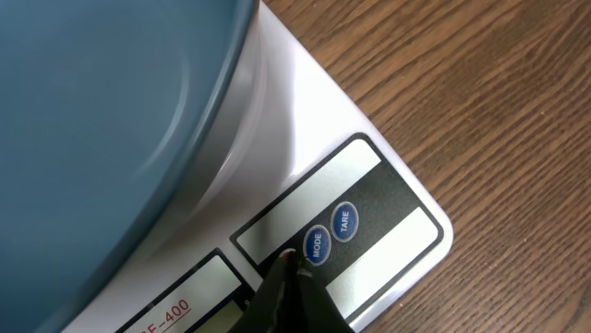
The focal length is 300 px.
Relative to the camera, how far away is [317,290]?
0.071 meters

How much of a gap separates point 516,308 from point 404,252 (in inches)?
2.37

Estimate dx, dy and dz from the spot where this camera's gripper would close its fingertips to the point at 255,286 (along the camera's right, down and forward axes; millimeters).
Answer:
(-15, 13, 22)

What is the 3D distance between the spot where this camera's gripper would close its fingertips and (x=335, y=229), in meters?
0.030

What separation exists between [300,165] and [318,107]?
0.025 metres

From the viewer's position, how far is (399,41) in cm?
14.8

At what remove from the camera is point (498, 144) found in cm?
13.9

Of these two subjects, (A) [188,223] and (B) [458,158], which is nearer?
(A) [188,223]

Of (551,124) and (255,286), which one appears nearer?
(255,286)

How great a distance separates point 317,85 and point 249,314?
91mm

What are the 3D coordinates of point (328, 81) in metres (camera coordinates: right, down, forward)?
(0.013, -0.035, 0.124)

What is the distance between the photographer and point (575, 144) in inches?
5.41

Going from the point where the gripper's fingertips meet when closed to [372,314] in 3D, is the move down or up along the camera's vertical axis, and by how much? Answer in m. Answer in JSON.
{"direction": "down", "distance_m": 0.026}

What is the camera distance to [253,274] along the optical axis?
11.8 cm

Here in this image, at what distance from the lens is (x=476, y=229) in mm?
135

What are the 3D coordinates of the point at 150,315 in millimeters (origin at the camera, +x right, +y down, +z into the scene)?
(-57, 58, 116)

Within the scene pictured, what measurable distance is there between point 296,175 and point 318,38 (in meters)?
0.075

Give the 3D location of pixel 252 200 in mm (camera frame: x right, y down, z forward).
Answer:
(-18, 13, 119)

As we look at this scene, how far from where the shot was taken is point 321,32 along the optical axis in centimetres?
15.0

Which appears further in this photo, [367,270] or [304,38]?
[304,38]

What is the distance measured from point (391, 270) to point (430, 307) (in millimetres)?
31

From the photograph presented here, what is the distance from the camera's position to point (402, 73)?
0.146 m

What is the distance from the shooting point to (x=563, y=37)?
144mm

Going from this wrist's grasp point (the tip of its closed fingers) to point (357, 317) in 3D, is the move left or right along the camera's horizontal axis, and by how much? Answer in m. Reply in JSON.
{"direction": "right", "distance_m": 0.025}

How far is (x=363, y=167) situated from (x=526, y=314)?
0.098 meters
